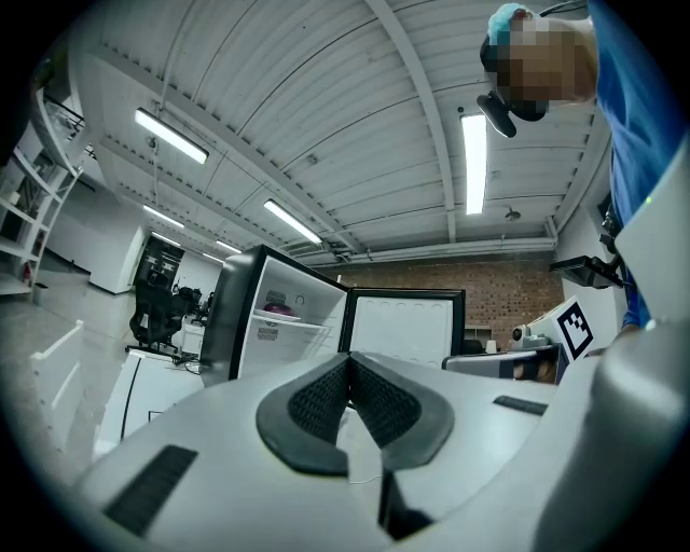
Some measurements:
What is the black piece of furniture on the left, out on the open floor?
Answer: An office chair
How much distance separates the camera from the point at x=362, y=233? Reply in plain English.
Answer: Roughly 10.7 ft from the viewpoint.
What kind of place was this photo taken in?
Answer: It looks like a large indoor workspace with a white ceiling and long strip lights.
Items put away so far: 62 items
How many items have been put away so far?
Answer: 62 items
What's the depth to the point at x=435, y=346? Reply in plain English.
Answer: 1.4 ft.
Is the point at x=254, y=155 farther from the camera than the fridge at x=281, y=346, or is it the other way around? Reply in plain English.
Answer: The point at x=254, y=155 is more distant.
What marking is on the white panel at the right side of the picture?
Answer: It has a black and white square marker, like a blocky code tag.
